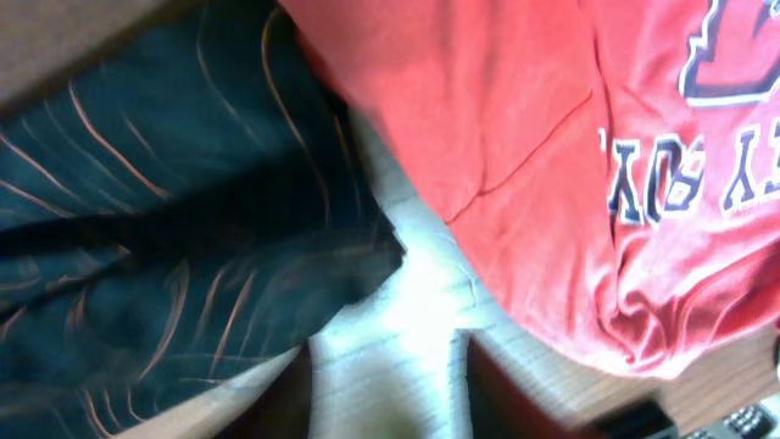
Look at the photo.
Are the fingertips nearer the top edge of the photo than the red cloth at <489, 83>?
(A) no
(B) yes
(A) no
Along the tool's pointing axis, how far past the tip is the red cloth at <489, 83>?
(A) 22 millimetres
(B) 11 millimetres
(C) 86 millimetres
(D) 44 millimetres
(C) 86 millimetres
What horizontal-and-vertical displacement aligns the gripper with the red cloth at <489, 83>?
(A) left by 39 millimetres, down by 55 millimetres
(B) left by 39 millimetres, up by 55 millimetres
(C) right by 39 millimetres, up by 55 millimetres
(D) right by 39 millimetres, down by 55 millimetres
(C) right by 39 millimetres, up by 55 millimetres
